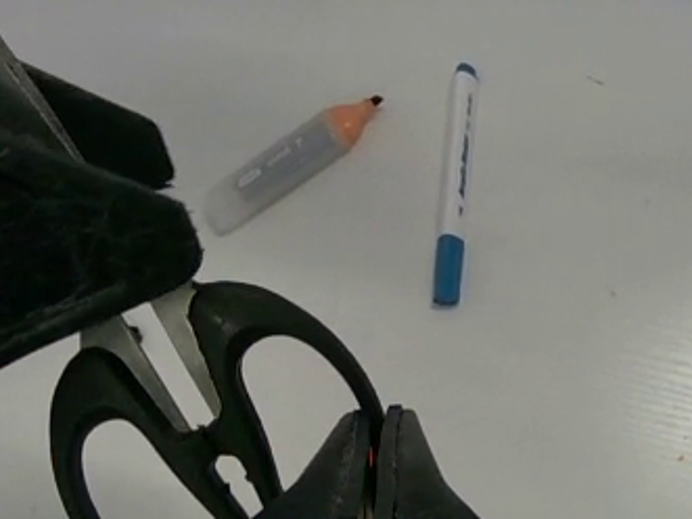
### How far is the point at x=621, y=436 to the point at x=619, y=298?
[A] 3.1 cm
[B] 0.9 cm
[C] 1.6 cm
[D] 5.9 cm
D

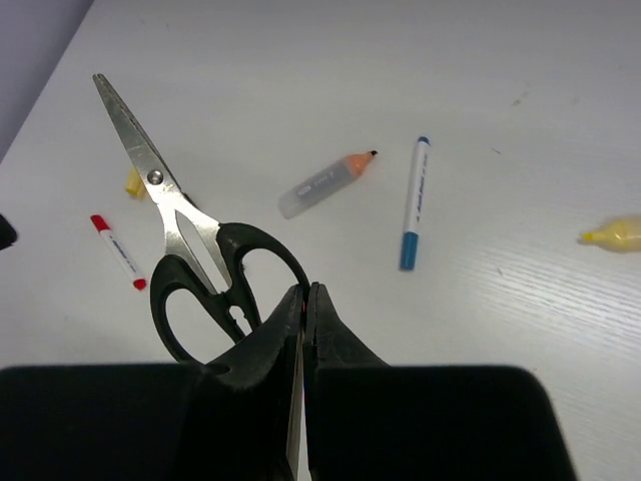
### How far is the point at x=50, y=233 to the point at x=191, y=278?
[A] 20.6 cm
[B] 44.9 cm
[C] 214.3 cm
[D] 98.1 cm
B

